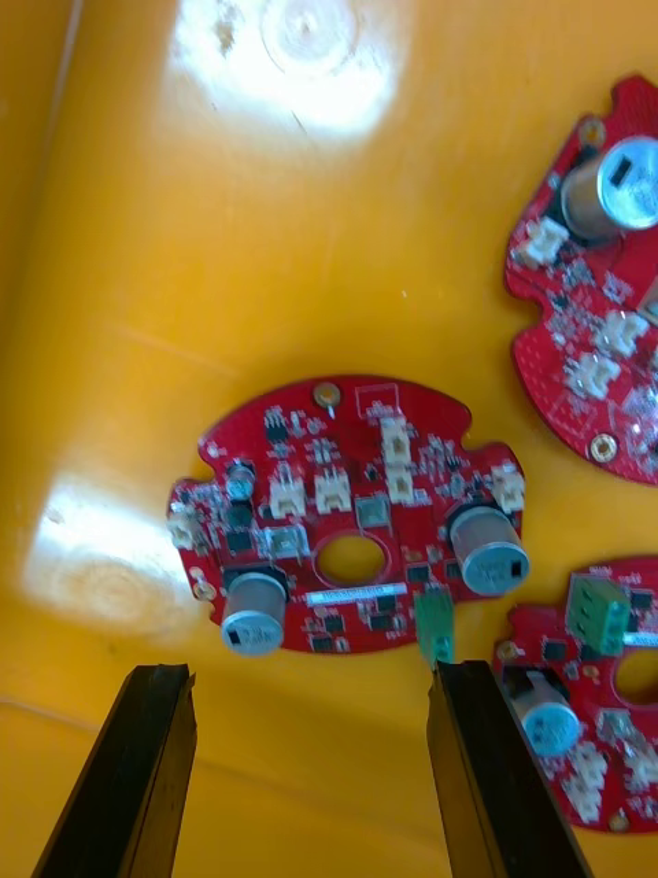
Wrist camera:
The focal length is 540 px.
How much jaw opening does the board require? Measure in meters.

~0.086 metres

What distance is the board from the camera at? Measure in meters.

~0.138 metres

